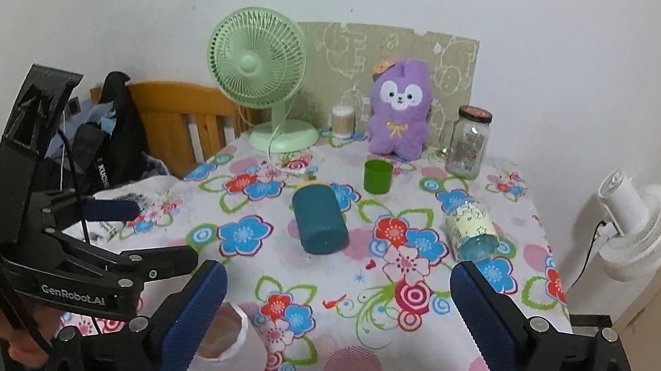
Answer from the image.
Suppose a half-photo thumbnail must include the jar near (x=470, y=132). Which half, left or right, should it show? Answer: right
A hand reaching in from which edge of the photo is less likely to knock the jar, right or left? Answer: left
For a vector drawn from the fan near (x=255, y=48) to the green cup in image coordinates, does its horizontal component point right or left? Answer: right
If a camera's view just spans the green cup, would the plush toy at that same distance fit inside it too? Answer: no
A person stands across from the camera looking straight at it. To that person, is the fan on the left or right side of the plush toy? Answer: right
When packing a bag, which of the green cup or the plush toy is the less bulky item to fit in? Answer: the green cup
